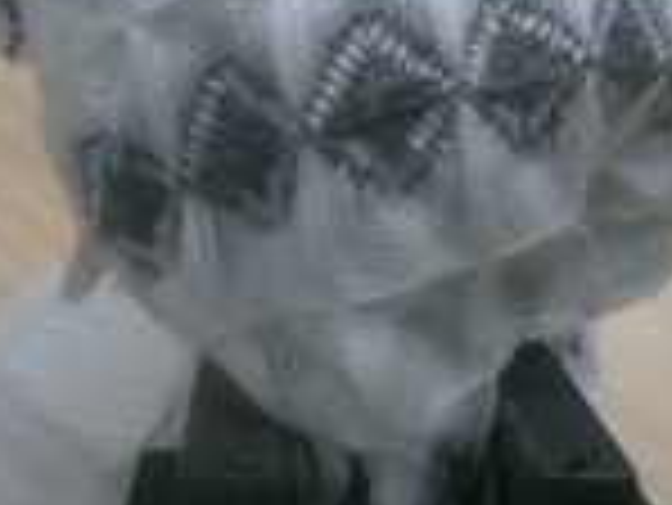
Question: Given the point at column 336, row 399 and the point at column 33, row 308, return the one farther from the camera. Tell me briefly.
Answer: It's the point at column 33, row 308.

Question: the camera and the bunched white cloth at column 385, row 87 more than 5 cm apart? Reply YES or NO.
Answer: YES

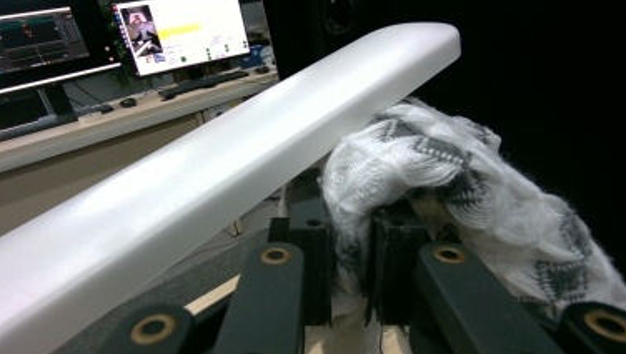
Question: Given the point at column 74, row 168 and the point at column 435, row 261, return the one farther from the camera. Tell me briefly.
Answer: It's the point at column 74, row 168.

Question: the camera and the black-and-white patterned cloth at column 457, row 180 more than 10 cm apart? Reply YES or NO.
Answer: NO

